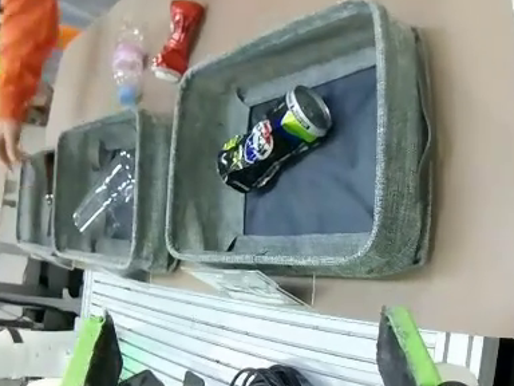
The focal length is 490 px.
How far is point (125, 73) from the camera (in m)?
0.85
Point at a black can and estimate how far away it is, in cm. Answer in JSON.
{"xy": [297, 122], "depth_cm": 46.3}
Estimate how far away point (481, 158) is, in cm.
36.2
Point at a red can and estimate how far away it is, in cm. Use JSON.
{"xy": [170, 65], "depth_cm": 72.2}
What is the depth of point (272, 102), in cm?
56.3
